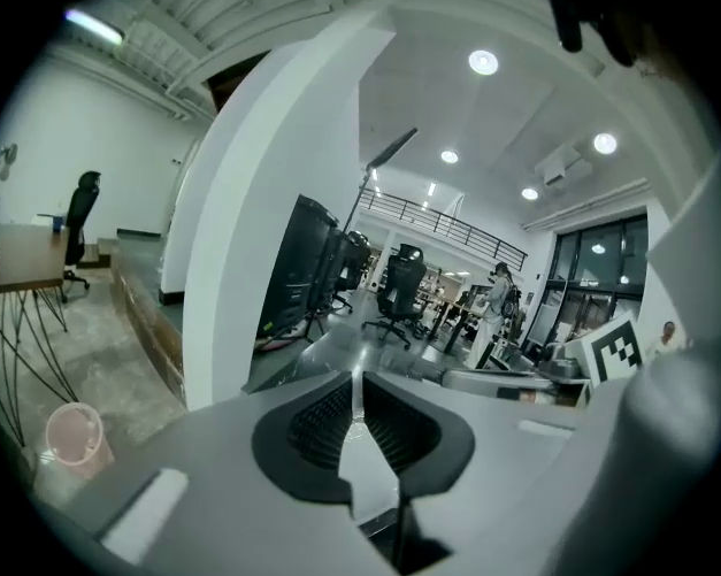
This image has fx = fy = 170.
From the viewpoint, point (488,256) is farther than point (407,258) by approximately 3.6 meters.
From the lens, point (380,225) is about 6.1 meters away.
The distance from the camera to point (368,329) is 2.2 meters.
In this photo, of point (398,288) and point (463,246), the one closer to the camera is point (398,288).
The estimated depth of point (373,140) from the camera is 5.2 meters.
Taking depth into account, point (407,258) and point (398,288) are 0.3 meters apart.
